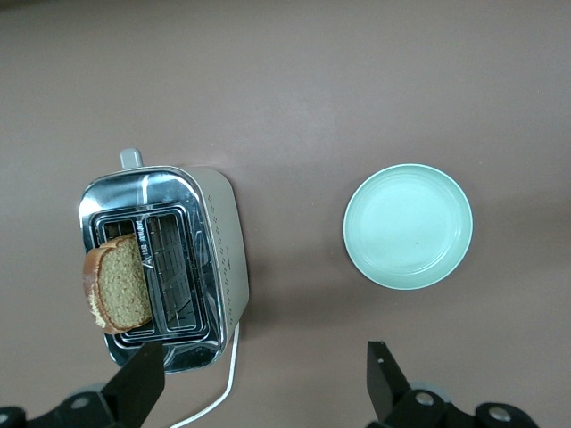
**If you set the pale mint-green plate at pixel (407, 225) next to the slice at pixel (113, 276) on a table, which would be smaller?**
The slice.

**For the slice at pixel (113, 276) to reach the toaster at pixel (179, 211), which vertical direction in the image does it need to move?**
Up.

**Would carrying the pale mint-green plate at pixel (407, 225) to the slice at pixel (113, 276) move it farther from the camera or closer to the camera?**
Closer.

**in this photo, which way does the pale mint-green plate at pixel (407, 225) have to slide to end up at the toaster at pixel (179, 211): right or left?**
Left.

